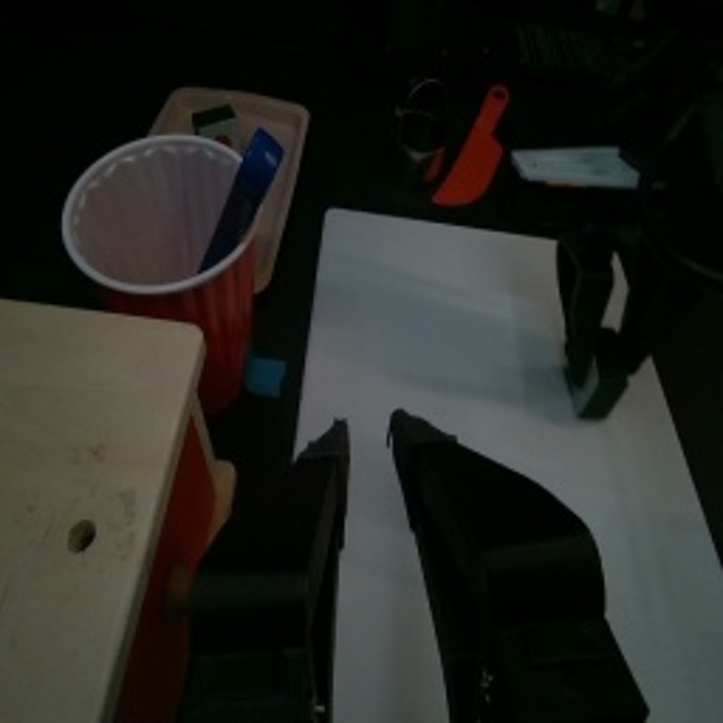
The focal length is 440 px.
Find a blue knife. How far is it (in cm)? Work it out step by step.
Location: (261, 179)
Opposite edges: (226, 197), (255, 209)
Apparent span = √((255 - 226)² + (209 - 197)²) = 31 px
Actual span ≈ 1.3 cm
Depth = focal length × actual span / apparent span = 440 × 1.3 / 31 = 18.5 cm
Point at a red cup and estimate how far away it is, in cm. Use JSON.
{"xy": [159, 224], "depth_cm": 28.2}
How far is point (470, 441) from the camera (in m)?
0.303
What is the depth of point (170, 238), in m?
0.290
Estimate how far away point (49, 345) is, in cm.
18.9
